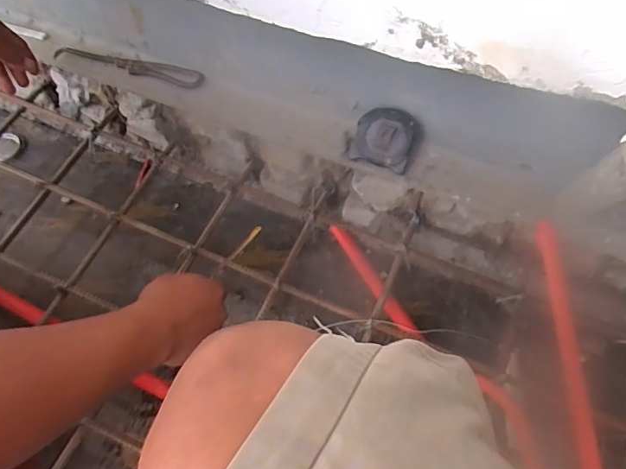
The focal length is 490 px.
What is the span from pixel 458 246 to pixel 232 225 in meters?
0.415

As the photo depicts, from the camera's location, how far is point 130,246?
0.877 m

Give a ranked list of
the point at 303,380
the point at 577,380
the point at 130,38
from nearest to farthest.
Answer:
the point at 303,380 → the point at 577,380 → the point at 130,38

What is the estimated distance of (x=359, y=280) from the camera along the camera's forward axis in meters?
0.881

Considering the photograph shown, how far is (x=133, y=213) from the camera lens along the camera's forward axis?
0.904 m

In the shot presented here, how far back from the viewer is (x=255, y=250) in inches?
34.05

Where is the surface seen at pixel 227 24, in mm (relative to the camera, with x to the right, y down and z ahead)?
(-122, -300, 703)

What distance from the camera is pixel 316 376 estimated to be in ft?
0.680

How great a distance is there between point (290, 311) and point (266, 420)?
642mm

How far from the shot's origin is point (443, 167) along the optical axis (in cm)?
70.5

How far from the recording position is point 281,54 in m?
0.711

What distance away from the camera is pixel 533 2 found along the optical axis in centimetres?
39.0

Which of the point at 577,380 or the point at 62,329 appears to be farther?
the point at 577,380

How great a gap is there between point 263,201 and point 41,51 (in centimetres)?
46.9

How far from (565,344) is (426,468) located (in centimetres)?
45.1

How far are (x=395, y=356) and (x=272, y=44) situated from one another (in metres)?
0.573

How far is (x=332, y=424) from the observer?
19.7cm

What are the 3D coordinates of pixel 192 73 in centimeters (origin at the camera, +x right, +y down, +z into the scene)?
(-19.2, -25.6, 78.5)

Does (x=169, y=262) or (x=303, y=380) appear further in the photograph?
(x=169, y=262)

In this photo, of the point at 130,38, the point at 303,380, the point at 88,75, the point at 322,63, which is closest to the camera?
the point at 303,380

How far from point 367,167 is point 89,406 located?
46.8 cm

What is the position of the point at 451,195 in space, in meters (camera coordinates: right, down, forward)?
(0.190, -0.053, 0.674)

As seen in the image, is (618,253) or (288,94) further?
(288,94)
